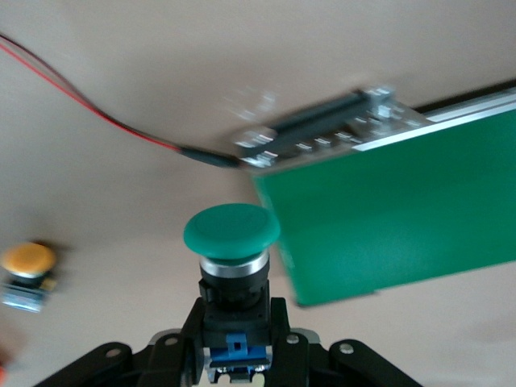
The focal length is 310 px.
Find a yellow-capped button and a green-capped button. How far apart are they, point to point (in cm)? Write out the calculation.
Yellow-capped button: pixel (29, 260), depth: about 32.4 cm
Green-capped button: pixel (237, 230), depth: about 13.1 cm
Offset in the image plane: about 23.8 cm
Depth offset = 32.4 - 13.1 = 19.3 cm
Straight-line distance = sqrt(offset in the image plane^2 + depth offset^2) = sqrt(23.8^2 + 19.3^2) = 30.6 cm
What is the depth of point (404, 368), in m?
0.488
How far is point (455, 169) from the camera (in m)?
0.230
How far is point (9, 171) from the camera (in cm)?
29.7
